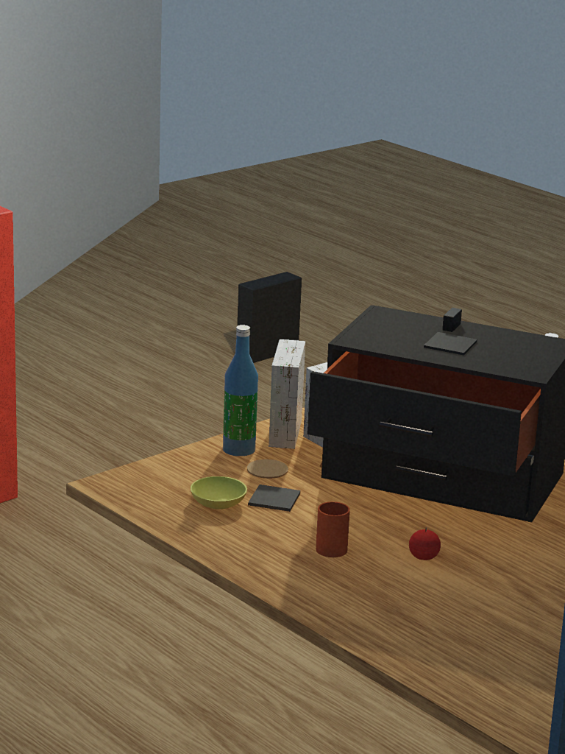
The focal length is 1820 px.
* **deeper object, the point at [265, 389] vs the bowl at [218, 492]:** the point at [265, 389]
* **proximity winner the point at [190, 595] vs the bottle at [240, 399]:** the bottle at [240, 399]
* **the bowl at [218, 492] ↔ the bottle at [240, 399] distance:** 0.25 meters
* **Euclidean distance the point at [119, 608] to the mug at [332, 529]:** 1.82 meters
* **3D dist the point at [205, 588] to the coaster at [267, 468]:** 1.49 meters
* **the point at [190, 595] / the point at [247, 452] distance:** 1.40 meters
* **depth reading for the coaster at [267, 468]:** 4.11 meters
